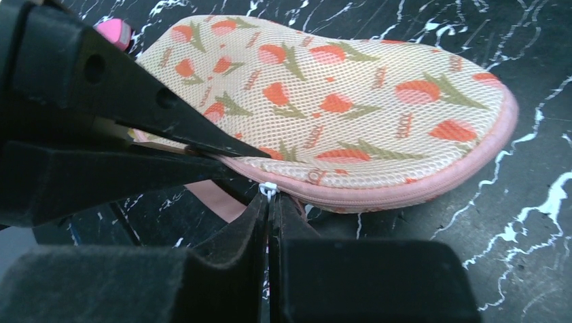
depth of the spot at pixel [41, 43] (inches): 3
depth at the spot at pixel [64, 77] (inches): 3
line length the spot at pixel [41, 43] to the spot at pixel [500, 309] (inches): 10
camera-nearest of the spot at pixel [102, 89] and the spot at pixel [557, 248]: spot at pixel [102, 89]
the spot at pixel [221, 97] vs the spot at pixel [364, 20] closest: spot at pixel [221, 97]
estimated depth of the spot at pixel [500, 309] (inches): 7
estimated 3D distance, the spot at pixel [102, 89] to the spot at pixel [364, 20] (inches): 10
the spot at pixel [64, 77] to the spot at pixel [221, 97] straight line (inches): 5
